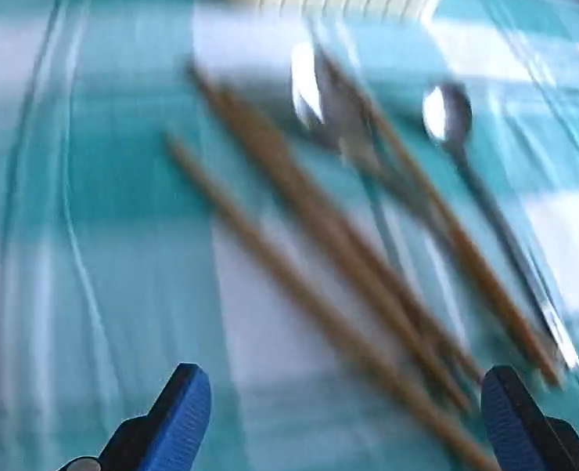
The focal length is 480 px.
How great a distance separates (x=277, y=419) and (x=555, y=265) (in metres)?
0.172

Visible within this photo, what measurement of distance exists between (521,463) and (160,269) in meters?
0.160

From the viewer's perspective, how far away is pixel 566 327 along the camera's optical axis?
21.7 cm

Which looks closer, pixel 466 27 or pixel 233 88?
pixel 233 88

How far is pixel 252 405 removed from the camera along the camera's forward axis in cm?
17.7

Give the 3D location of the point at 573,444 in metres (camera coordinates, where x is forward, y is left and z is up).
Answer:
(0.075, -0.054, -0.040)

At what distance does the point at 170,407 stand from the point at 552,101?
345 mm

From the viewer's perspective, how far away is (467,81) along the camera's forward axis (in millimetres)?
308

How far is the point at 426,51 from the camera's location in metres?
0.320

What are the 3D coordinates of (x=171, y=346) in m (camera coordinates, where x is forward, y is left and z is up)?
(0.185, 0.047, -0.043)

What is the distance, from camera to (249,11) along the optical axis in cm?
31.0

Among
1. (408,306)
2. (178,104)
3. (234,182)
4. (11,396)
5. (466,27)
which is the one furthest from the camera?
(466,27)

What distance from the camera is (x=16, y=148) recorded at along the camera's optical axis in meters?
0.221

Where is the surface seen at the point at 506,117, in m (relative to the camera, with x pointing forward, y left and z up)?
(0.296, -0.144, 0.081)

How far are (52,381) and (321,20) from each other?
0.915 feet

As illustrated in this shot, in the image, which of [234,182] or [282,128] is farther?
[282,128]

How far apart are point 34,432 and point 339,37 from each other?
290 millimetres

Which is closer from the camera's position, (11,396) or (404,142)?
(11,396)

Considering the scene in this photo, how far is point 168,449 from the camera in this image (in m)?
0.090

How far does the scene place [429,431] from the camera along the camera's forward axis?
0.180 metres

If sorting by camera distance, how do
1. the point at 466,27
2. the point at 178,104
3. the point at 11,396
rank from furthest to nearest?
the point at 466,27 > the point at 178,104 > the point at 11,396

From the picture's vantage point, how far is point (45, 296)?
18.6 cm

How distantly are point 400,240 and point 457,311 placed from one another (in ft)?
0.142
